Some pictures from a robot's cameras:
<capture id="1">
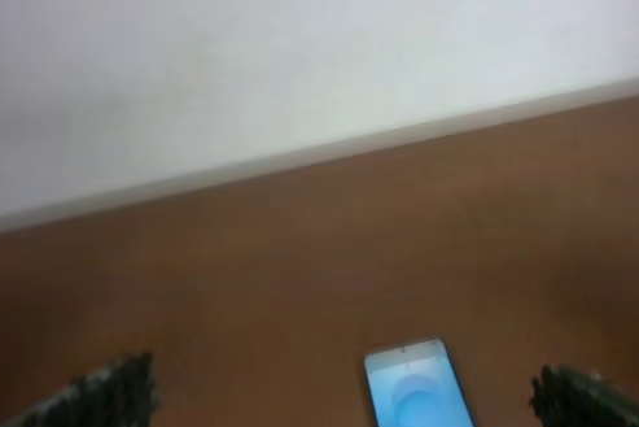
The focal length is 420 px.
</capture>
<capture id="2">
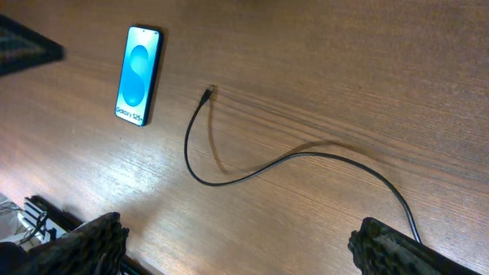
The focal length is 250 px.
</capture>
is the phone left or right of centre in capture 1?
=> Right.
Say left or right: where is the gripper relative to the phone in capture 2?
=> Right.
